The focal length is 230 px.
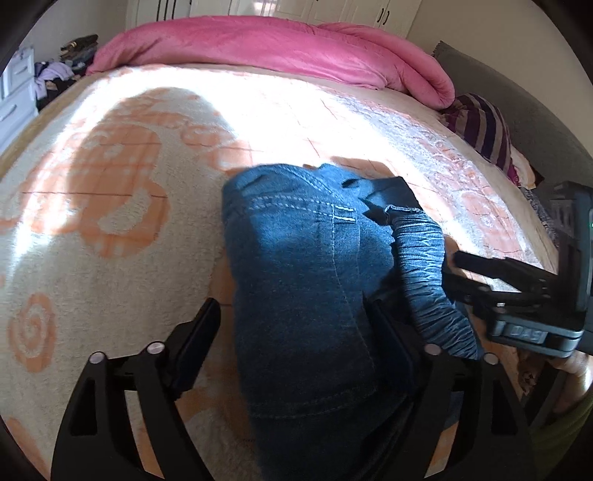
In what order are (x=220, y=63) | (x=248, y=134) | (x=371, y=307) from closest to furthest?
(x=371, y=307) → (x=248, y=134) → (x=220, y=63)

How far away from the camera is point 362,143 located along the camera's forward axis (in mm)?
303

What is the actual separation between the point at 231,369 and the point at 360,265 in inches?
3.50

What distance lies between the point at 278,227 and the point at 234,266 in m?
0.029

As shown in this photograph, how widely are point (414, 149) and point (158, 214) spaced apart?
42.3 cm

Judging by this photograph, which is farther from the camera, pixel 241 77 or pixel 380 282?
pixel 241 77

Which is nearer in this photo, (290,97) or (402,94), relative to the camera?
(290,97)

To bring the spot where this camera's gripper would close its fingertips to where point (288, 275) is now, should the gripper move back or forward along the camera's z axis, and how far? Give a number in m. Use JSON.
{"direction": "back", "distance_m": 0.035}

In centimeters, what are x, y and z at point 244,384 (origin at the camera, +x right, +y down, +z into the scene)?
(-2.0, 5.7, 7.8)

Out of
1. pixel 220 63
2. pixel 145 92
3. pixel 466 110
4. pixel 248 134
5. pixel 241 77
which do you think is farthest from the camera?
pixel 466 110

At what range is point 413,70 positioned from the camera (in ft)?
2.522

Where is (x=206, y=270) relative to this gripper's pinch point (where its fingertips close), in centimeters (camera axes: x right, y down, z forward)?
(-5.6, -1.8, 0.8)

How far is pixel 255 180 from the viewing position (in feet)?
0.420

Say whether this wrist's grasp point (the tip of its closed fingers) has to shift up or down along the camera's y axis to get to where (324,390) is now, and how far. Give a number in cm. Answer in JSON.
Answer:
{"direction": "down", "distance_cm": 1.9}

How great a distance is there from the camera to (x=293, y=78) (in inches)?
18.65

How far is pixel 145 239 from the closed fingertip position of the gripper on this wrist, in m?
0.112

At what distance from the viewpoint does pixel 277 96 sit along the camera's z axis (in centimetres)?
34.4

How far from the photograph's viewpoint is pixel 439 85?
2.598 feet

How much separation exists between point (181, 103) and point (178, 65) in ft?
1.222

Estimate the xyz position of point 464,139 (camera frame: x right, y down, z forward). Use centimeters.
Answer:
(75.3, -46.3, 72.0)

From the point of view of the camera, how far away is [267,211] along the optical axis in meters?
0.111

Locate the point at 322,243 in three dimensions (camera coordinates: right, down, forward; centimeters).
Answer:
(1.3, 0.0, 10.6)

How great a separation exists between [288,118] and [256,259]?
0.267 m

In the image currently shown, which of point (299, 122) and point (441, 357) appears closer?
point (441, 357)

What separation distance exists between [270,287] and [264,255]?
15 millimetres

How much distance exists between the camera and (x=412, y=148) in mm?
357

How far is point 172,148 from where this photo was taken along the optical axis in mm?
197
